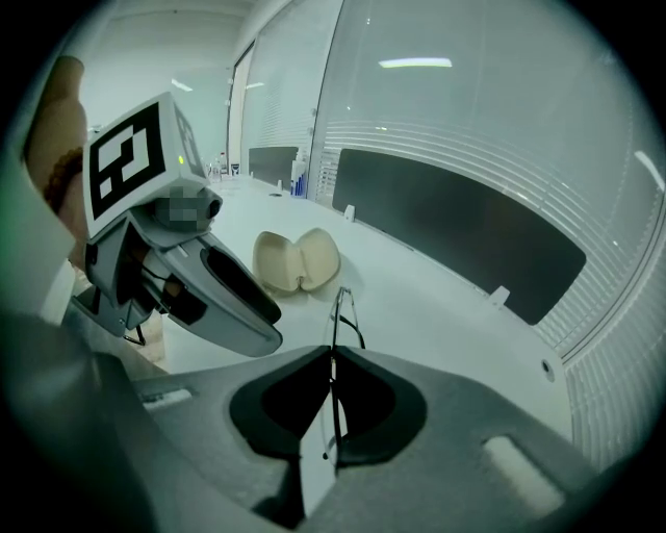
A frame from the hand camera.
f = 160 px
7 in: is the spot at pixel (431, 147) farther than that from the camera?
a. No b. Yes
b
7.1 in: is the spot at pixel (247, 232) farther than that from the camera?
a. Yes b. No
a
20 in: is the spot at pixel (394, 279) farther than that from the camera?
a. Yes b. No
b
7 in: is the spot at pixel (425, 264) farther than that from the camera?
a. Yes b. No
a
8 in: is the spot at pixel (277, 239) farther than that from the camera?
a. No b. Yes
b
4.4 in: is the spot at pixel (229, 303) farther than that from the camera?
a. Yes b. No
b
